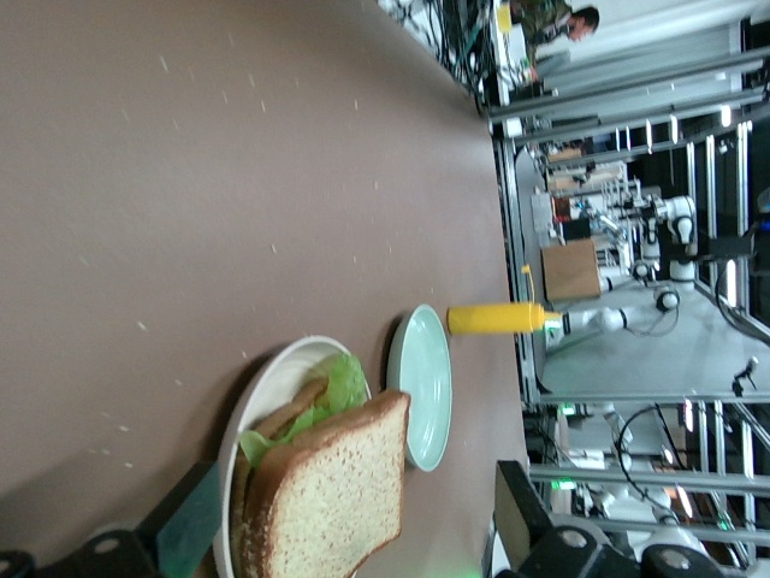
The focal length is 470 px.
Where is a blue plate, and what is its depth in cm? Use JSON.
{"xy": [418, 361], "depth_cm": 61.0}
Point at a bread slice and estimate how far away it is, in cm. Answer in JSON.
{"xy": [325, 502], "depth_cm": 27.5}
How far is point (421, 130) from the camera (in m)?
0.734
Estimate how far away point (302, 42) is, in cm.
41.0
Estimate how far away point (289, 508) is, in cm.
24.9
